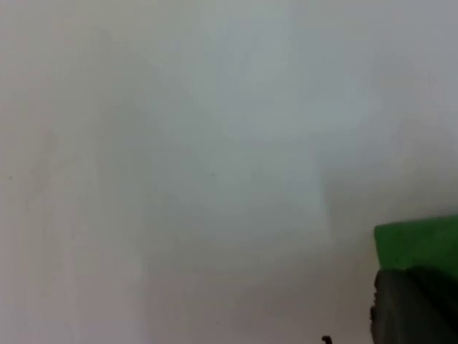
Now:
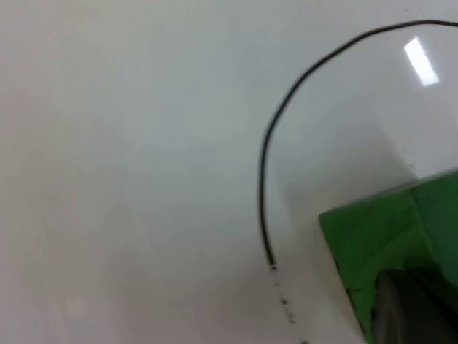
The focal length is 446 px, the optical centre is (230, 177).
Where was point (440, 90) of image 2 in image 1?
out of view
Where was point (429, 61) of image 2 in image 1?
out of view
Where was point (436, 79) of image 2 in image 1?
out of view
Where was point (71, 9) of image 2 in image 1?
out of view
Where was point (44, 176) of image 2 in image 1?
[415, 134]
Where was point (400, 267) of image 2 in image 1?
on the gripper
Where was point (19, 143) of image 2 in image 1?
[397, 101]
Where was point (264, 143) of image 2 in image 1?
out of view
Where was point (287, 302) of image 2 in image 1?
out of view
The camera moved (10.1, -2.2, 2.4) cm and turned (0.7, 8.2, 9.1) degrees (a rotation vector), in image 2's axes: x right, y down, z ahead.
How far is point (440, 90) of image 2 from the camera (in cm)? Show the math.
Match in image 1: out of view, so can't triangulate
Depth ≈ 20.4 cm
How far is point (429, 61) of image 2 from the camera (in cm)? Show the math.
Match in image 1: out of view, so can't triangulate
Depth ≈ 20.6 cm
